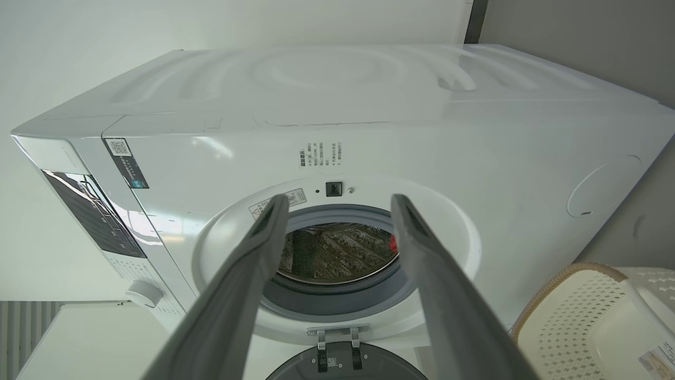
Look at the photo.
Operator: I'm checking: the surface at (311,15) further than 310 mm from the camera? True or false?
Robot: True.
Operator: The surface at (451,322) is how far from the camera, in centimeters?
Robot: Around 6.3 cm.
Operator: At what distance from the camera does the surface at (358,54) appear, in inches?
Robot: Depth: 23.1 in.
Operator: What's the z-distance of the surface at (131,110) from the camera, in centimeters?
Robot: That's 31.5 cm.
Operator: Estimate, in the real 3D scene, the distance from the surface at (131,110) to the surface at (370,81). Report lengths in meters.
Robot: It's about 0.325 m.
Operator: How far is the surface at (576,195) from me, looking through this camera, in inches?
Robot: Close to 14.5 in.
